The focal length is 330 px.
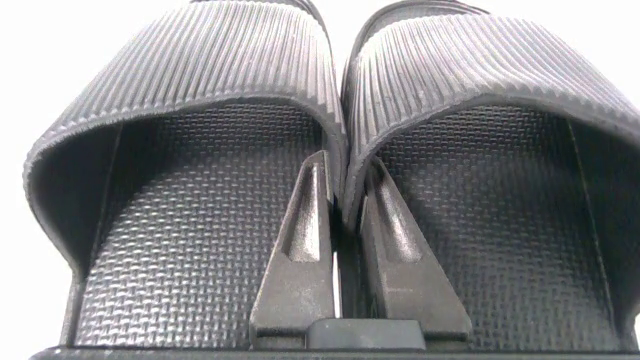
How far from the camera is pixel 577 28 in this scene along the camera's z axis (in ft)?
1.142

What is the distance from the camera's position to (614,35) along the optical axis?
341mm
